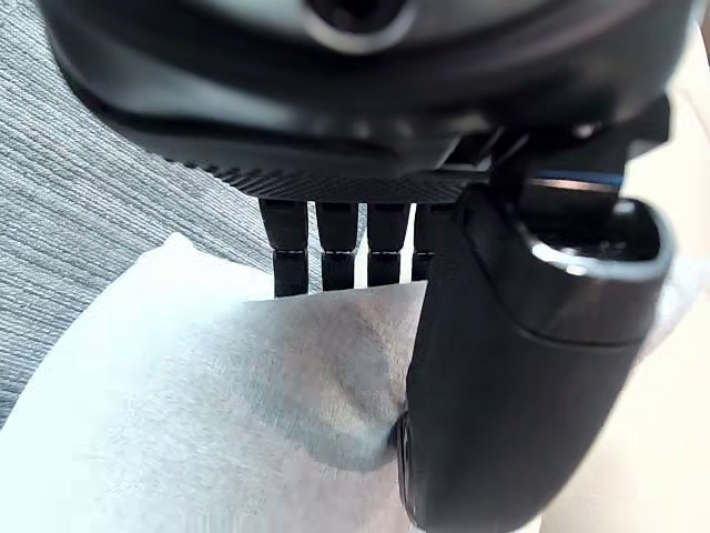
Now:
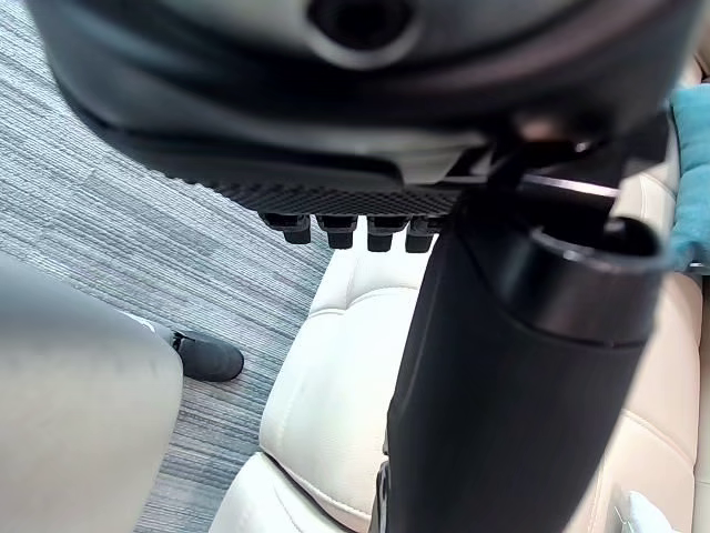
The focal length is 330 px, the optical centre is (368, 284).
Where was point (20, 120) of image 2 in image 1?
out of view
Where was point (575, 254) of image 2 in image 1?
moved
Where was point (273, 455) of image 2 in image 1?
hidden
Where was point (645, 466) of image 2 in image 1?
out of view
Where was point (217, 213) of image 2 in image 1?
hidden
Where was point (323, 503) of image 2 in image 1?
out of view
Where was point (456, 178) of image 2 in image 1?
on the gripper
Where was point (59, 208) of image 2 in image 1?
out of view
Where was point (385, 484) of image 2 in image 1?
on the gripper
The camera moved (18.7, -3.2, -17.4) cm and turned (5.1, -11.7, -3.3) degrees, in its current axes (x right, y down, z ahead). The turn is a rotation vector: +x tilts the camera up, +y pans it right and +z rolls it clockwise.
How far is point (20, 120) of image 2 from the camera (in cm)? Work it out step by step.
Same point in image 1: out of view, so can't triangulate
Estimated depth: about 48.2 cm
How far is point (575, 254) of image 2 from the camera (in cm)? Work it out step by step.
Same point in image 1: it moved, so can't triangulate
Estimated depth: about 4.2 cm
